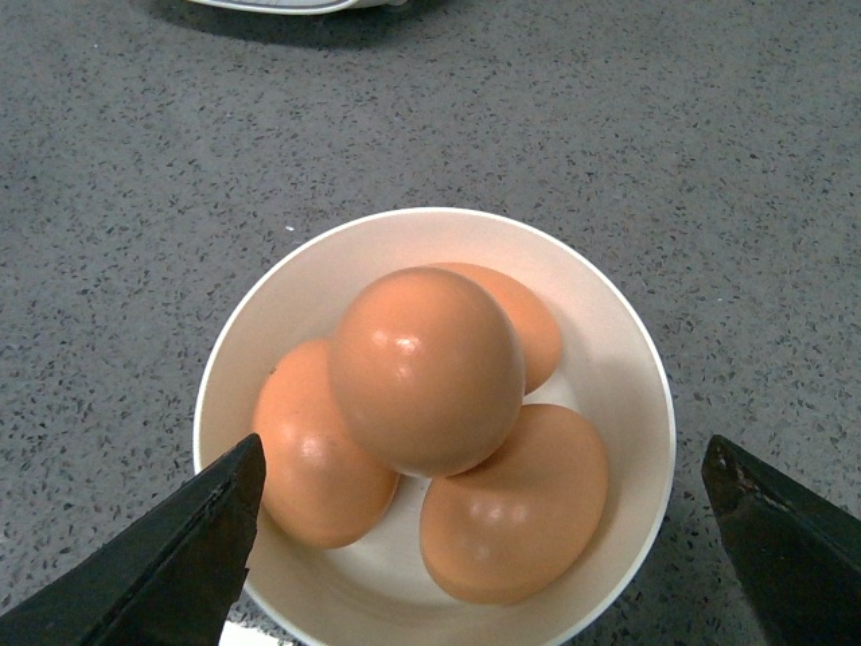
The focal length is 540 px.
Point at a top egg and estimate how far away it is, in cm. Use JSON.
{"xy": [428, 368], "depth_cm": 10.0}
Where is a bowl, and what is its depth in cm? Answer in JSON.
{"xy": [632, 365], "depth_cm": 14.0}
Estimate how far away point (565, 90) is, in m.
0.244
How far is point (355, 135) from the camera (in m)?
0.232
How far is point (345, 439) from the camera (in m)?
0.134
